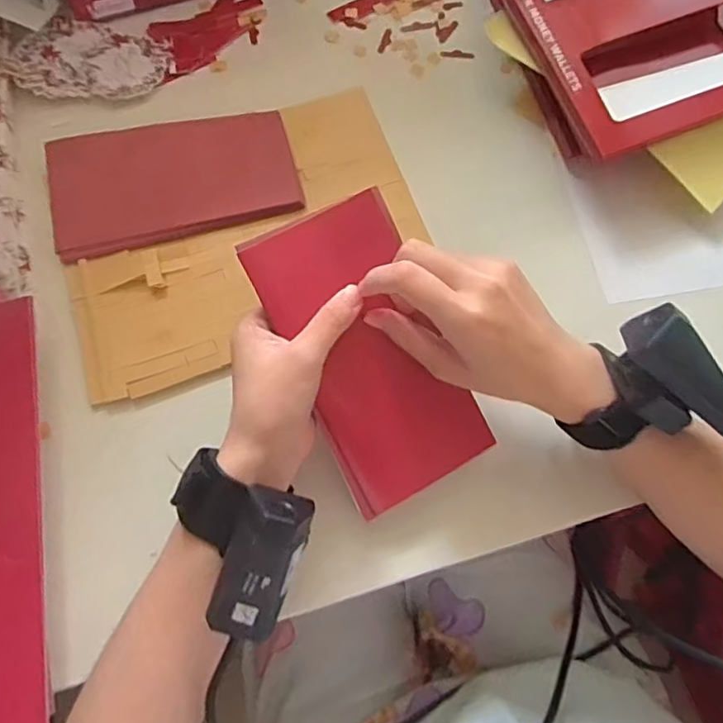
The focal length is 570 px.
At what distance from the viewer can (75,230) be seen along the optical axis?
0.413m

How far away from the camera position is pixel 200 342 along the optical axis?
400 millimetres

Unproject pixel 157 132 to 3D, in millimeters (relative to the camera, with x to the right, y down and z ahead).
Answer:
(-157, -176, 431)

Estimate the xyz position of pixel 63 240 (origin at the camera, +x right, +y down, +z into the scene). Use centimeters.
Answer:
(-21.6, -8.8, 41.1)

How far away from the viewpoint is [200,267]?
1.357 feet

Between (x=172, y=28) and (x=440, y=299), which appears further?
(x=172, y=28)

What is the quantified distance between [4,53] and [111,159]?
0.473 ft

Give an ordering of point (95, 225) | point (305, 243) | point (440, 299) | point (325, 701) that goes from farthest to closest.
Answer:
1. point (325, 701)
2. point (95, 225)
3. point (305, 243)
4. point (440, 299)

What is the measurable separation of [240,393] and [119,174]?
0.223 m

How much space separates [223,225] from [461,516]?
266mm

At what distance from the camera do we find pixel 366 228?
325 millimetres

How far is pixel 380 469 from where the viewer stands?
35.2 cm

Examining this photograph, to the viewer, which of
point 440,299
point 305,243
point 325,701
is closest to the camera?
point 440,299

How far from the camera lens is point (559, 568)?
486mm

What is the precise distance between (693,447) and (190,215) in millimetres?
363

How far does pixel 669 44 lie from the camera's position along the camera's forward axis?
476 mm

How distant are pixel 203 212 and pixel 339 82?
0.529 feet

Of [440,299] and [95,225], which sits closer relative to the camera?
[440,299]

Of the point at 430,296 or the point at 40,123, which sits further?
the point at 40,123

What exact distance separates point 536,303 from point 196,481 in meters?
0.207

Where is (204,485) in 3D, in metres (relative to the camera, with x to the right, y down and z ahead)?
(-0.081, 0.064, 0.302)

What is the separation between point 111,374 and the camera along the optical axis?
1.259 feet

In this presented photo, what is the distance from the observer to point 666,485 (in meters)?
0.342
